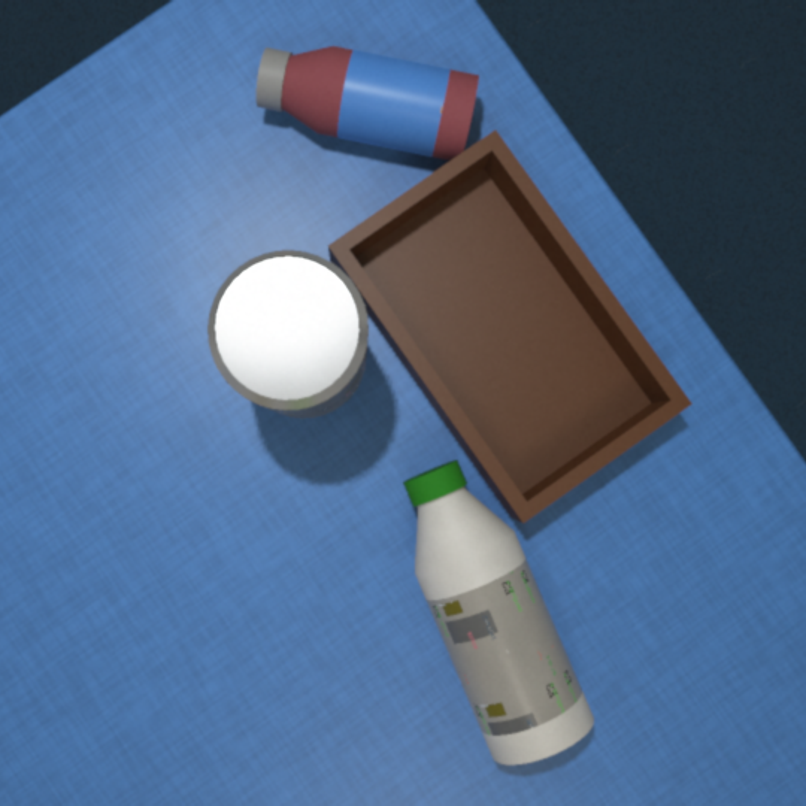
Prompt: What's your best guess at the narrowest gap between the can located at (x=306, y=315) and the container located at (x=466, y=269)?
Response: Approximately 0.008 meters.

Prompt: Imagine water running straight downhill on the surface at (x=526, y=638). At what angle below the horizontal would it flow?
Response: Approximately 21 deg.

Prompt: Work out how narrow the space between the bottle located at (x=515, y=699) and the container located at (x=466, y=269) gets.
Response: Approximately 0.005 meters.

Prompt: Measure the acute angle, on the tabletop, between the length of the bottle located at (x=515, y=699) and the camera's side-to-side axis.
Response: Approximately 67 deg.

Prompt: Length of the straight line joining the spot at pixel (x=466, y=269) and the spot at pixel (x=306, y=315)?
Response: Approximately 0.145 meters.

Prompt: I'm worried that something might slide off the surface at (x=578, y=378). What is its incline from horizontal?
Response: Approximately 0 deg.

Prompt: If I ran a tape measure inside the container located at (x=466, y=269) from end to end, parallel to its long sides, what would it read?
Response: Approximately 0.153 meters.

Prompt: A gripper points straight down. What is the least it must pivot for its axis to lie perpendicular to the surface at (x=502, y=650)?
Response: Approximately 7 deg.

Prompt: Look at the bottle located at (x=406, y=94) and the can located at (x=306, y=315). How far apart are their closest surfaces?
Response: Approximately 0.082 meters.

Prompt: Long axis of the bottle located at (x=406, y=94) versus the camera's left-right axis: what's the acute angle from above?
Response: Approximately 12 deg.

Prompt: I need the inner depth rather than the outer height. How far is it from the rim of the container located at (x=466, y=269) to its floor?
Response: Approximately 0.031 meters.

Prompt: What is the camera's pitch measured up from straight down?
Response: Approximately 4 deg.

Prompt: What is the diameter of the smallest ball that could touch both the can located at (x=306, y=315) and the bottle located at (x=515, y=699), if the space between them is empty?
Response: Approximately 0.051 meters.

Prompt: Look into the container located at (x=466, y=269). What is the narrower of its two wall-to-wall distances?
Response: Approximately 0.087 meters.

